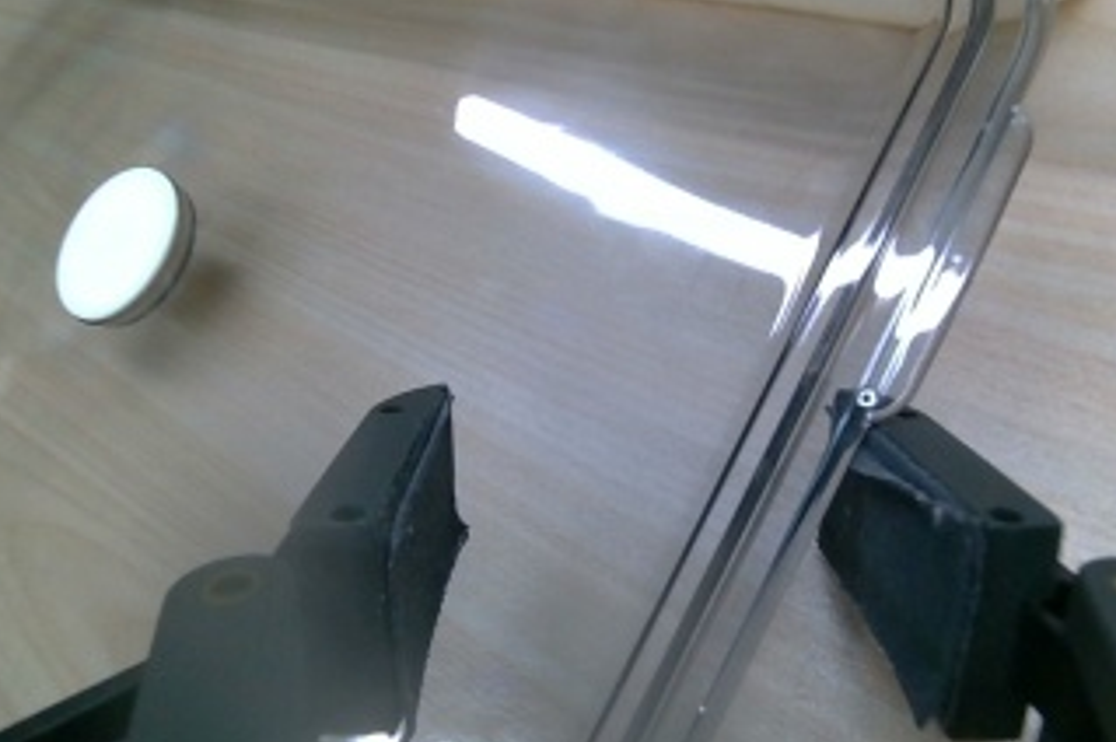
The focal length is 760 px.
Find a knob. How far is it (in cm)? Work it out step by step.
Pixel: (127, 246)
Edges: (64, 309), (183, 190)
Size in the image = √((183 - 64)² + (309 - 190)²) = 168 px
Actual size ≈ 3.7 cm
Depth = focal length × actual size / size in the image = 760 × 3.7 / 168 = 16.7 cm
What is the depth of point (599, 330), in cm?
13.7
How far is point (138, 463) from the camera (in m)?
0.161
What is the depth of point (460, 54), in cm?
18.3
